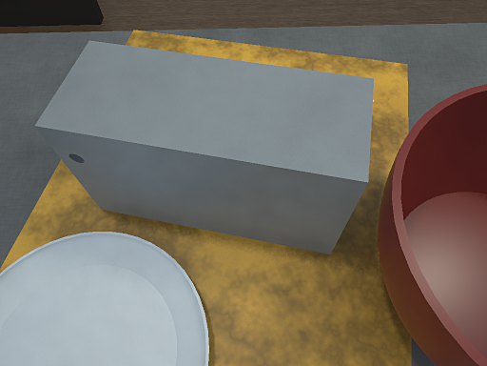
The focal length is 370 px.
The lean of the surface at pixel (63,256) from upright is 69°.
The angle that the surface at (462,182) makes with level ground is 63°.
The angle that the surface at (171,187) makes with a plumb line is 0°.
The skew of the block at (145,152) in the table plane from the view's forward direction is 75°.
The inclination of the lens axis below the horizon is 59°.
